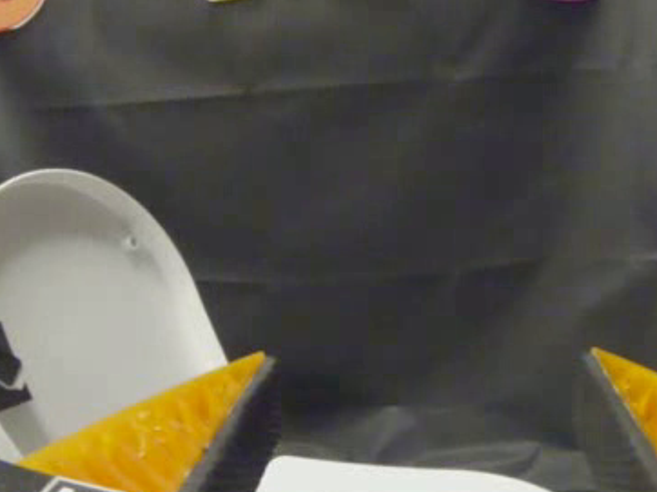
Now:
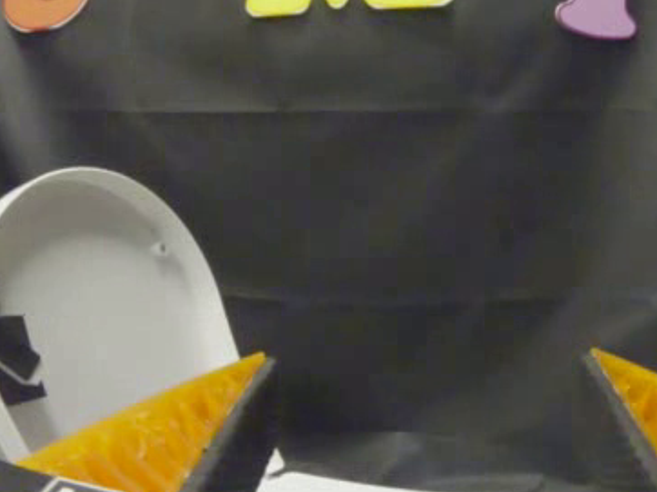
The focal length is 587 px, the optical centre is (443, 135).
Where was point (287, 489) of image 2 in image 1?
[283, 473]
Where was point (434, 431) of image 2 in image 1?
[424, 403]
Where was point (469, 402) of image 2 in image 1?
[457, 372]
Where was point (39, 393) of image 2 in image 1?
[24, 396]
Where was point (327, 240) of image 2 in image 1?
[302, 219]
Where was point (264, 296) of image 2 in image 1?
[241, 280]
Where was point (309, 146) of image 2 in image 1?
[276, 126]
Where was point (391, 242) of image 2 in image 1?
[365, 217]
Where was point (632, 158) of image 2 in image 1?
[599, 120]
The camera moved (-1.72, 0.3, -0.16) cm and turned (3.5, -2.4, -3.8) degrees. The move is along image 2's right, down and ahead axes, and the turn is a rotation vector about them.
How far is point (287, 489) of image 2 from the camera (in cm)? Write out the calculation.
In image 1: (283, 473)
Lens distortion: too large to triangulate
Depth ~ 49.5 cm
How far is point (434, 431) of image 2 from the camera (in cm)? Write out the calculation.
In image 1: (424, 403)
Lens distortion: too large to triangulate
Depth ~ 106.3 cm
